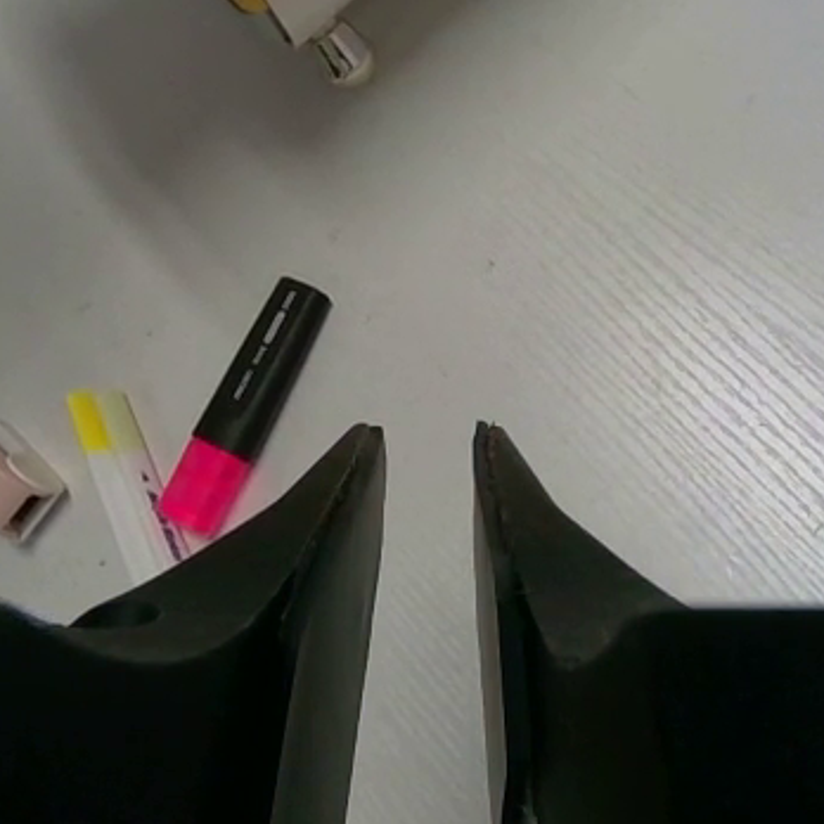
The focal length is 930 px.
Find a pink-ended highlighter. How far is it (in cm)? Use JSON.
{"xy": [233, 432], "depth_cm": 35.8}
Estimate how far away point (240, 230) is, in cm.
40.3
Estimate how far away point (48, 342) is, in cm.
41.6
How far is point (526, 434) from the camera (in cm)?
33.9
